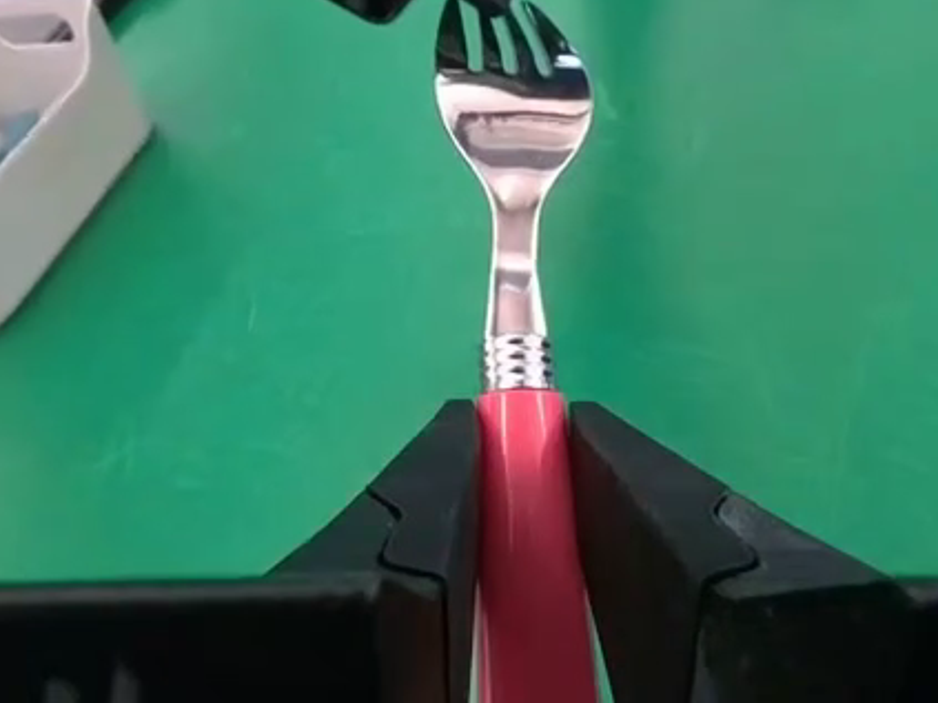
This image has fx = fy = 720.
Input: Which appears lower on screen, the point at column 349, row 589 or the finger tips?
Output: The point at column 349, row 589.
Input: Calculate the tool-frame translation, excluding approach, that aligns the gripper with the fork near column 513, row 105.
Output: Left: 1mm, up: 46mm.
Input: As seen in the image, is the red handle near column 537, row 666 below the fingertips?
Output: Yep.
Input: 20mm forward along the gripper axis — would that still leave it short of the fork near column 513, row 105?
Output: Yep.
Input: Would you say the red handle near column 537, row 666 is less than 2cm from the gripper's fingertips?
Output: Nope.
